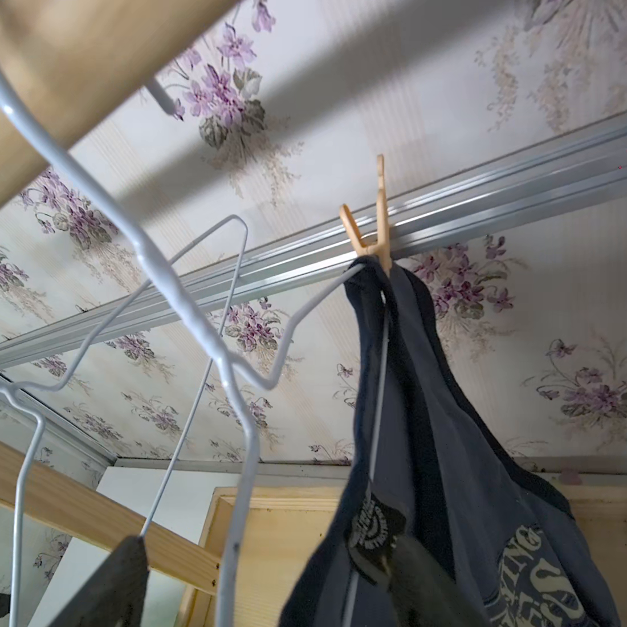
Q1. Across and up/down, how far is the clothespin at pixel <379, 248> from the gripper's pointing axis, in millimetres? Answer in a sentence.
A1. Shift 69 mm to the right and 30 mm up.

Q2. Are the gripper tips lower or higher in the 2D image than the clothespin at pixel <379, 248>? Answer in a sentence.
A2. The gripper tips are lower in the 2D image.

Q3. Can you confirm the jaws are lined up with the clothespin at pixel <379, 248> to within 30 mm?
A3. no

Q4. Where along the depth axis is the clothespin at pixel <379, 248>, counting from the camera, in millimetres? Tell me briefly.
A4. About 235 mm.

